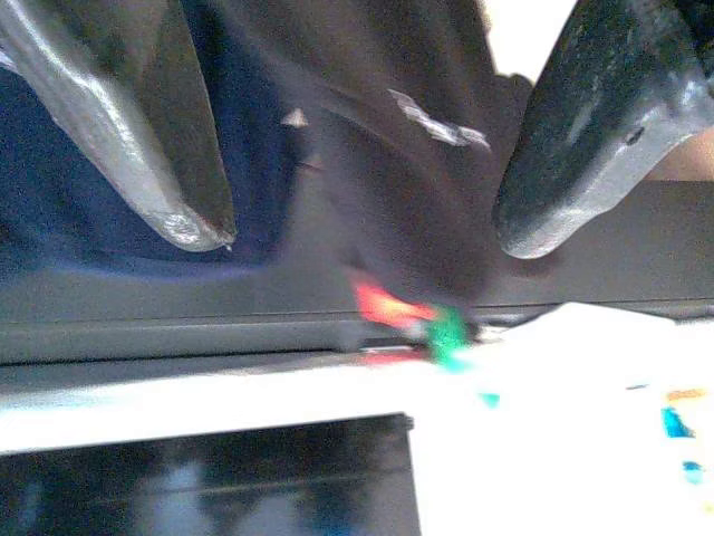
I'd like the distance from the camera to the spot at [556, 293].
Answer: Around 0.874 m
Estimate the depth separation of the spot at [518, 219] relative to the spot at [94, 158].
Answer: Around 0.025 m
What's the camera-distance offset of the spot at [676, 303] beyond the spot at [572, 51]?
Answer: Around 0.862 m
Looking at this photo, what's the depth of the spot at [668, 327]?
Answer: Around 0.955 m
